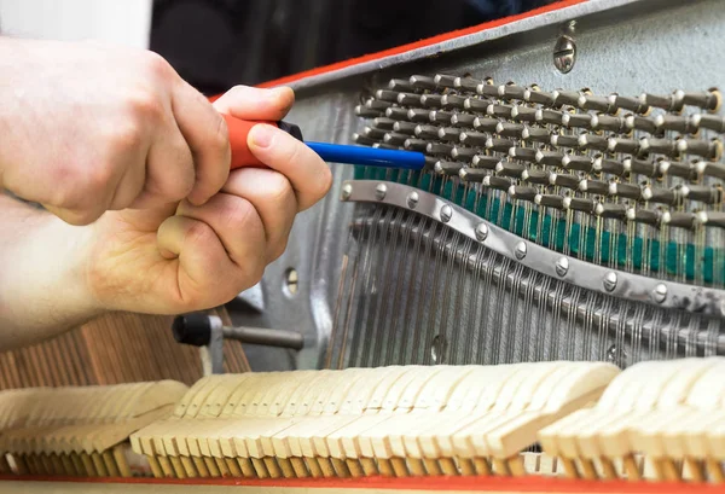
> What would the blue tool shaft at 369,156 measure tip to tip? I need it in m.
It measures roughly 0.09 m.
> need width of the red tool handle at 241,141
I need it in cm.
The red tool handle at 241,141: about 3 cm.
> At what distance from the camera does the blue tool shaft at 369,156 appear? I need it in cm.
Roughly 115 cm.
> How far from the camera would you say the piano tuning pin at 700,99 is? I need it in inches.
The depth is 39 in.
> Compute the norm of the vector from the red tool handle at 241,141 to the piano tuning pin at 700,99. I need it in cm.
Around 30 cm, point to point.
